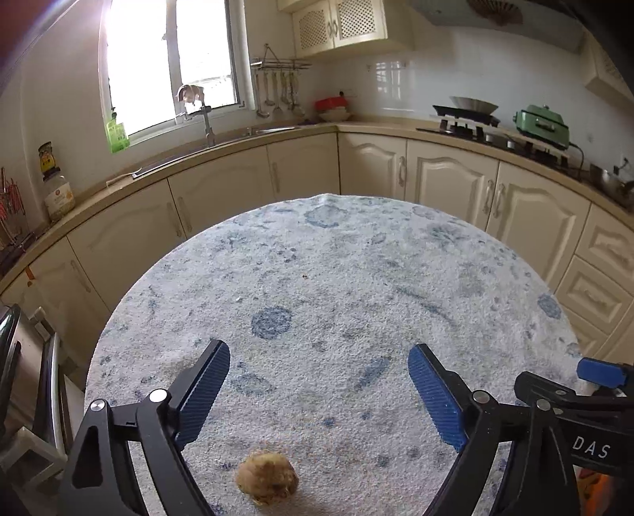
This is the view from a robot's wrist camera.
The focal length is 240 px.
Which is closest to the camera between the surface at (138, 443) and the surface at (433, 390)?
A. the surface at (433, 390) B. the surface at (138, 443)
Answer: A
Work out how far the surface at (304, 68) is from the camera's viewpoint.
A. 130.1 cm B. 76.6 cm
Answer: A
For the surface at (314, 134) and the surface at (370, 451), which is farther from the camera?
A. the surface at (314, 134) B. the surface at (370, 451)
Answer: A
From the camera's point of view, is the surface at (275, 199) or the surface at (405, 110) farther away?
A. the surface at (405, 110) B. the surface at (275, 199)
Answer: A
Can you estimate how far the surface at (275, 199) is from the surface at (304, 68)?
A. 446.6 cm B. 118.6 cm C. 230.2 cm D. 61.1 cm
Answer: B
